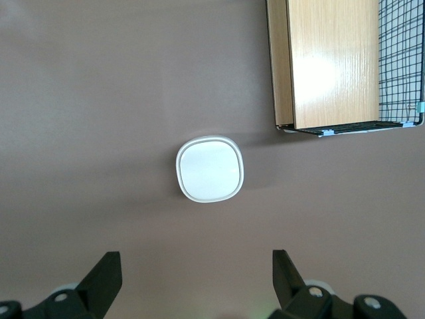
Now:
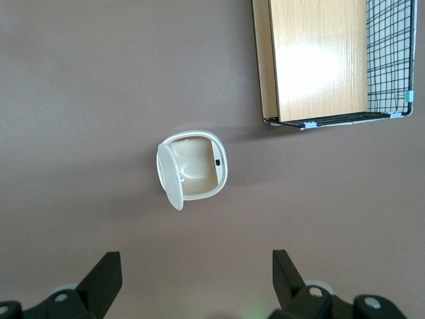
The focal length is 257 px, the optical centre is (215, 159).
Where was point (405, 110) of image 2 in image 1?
[416, 120]
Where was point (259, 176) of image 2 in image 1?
[271, 180]
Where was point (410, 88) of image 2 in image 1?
[421, 100]
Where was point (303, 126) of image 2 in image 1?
[321, 134]
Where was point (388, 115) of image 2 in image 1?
[401, 125]
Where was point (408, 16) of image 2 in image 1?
[420, 34]
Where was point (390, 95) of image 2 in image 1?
[401, 105]
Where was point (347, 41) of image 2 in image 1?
[360, 54]
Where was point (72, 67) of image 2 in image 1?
[93, 73]
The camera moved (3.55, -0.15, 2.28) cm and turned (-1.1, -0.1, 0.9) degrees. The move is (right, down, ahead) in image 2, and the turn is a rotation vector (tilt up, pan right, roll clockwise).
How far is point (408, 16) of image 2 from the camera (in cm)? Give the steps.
Match in image 1: (420, 34)
Lens distortion: small
Without the rotation = (420, 34) rotated by (1.1, 0.1, -0.9) degrees = (421, 24)
Disparity in x = 421 - 408 = 13 px
Pixels from centre = 421 - 215 = 206 px
Depth = (focal length * move right - pixels from centre * move ahead) / disparity = (257 * 3.55 - 206 * 2.28) / 13 = (912.35 - 469.68) / 13 = 442.67 / 13 = 34.1 cm
